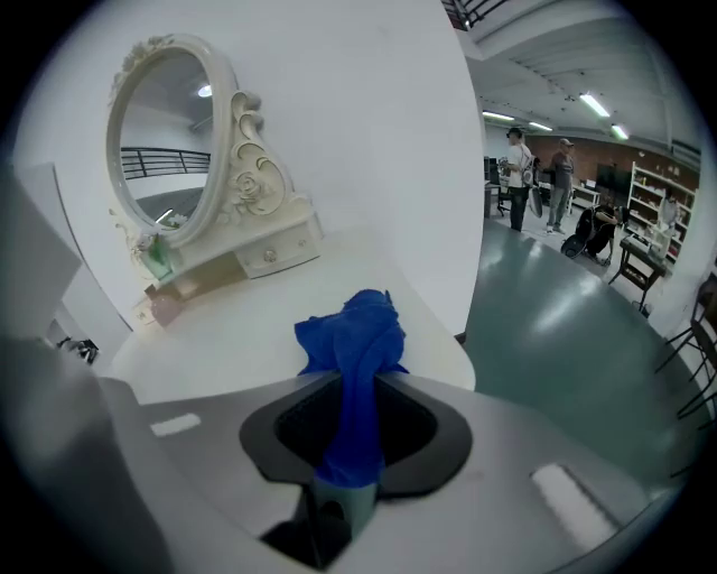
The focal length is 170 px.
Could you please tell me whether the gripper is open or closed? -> Closed on something
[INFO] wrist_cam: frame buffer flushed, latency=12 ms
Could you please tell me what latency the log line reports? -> The log line reports a latency of 12 ms.
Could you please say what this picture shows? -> A gripper holds a blue cloth over a cream dressing table with an ornate oval mirror, while several people are in the background of a large room.
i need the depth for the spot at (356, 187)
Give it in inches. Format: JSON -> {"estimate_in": 15}
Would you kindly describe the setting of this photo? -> It is a large indoor room with white walls and a shiny green floor, seen from beside a white dressing table.
